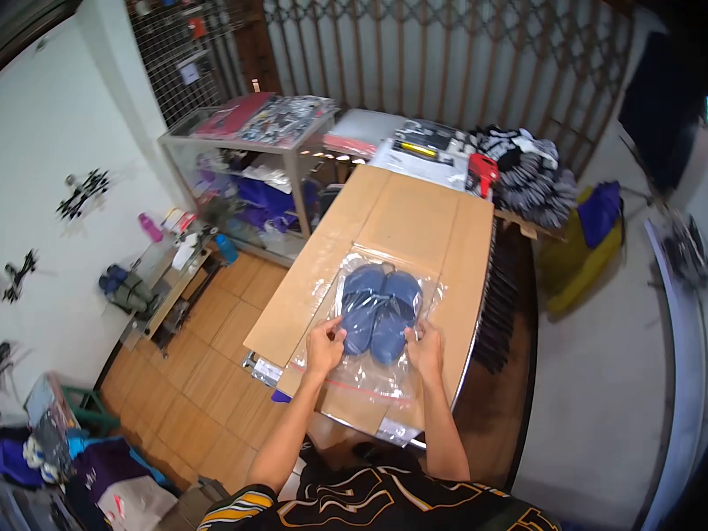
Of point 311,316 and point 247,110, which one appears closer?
point 311,316

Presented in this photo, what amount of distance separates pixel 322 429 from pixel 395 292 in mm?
1154

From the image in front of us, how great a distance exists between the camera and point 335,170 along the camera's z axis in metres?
1.412

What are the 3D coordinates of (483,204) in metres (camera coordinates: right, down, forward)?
(0.433, -0.202, 0.816)

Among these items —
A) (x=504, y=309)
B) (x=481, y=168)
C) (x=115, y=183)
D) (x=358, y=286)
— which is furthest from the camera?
(x=115, y=183)

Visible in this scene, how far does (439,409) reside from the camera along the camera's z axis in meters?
0.431

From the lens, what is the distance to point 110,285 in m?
1.122

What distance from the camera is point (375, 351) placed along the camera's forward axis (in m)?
0.571

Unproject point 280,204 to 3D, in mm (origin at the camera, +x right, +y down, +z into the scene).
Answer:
(-374, -318, 1342)

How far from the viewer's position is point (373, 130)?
106.5 cm

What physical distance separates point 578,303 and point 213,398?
2.274 metres

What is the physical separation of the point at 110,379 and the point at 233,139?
1.932 metres

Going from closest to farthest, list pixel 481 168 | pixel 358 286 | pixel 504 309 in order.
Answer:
pixel 358 286 → pixel 481 168 → pixel 504 309

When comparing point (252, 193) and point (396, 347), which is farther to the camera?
point (252, 193)

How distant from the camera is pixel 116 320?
4.421 feet

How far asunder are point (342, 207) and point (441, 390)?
59.3cm

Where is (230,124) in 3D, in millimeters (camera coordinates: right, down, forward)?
(-534, -637, 999)

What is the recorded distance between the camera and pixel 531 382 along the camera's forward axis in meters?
1.297

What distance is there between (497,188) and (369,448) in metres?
1.346

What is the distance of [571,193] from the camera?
739 mm

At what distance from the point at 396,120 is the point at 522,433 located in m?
1.827

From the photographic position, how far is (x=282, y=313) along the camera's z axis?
66.3 centimetres

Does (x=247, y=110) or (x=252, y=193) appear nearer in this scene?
(x=247, y=110)
